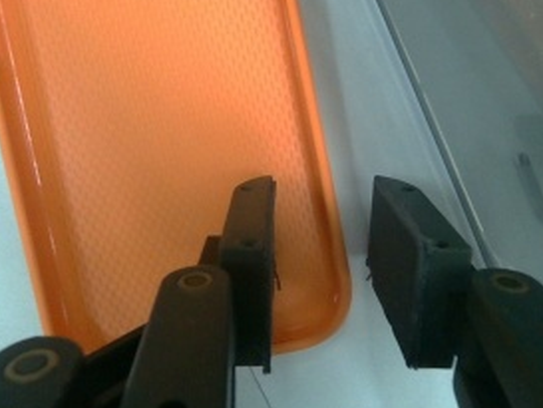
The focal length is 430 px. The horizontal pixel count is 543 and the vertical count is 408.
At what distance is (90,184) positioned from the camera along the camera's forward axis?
0.111m

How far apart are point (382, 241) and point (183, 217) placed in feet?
0.167

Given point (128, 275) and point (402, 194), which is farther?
point (128, 275)

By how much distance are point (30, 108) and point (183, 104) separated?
3.9 cm

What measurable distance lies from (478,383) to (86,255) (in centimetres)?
9.3

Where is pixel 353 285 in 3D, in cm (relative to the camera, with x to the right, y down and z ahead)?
(2.2, 2.1, 11.3)

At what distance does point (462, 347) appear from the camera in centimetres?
7.2

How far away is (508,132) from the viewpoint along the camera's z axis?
0.109 m

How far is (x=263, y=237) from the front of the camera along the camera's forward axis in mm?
75

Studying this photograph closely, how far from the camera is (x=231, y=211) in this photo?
0.083m

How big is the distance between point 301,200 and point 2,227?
3.10 inches

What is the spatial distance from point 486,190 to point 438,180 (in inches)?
0.48

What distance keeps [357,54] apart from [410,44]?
0.014 m

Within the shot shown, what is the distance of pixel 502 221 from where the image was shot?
11.0cm

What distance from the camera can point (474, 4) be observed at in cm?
10.7

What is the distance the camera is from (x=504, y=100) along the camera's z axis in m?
0.109

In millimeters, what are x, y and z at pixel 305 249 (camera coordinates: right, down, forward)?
(9, 12, 111)

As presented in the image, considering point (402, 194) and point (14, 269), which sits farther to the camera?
point (14, 269)

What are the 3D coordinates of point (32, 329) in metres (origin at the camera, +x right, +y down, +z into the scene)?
(-0.063, 0.033, 0.116)

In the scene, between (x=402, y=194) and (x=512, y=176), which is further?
(x=512, y=176)

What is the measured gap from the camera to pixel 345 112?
11.1cm
